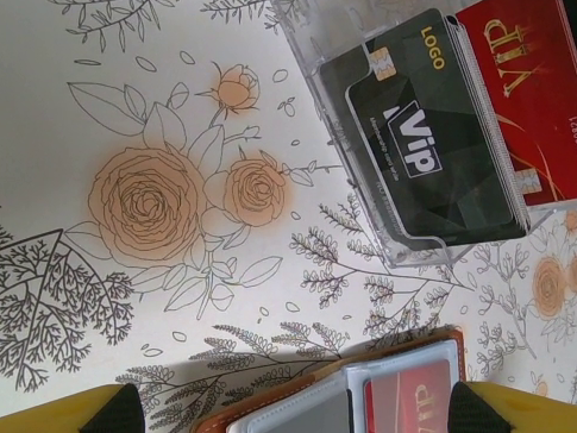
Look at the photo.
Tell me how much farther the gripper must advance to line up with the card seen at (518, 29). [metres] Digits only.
0.123

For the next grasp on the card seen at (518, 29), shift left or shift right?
right

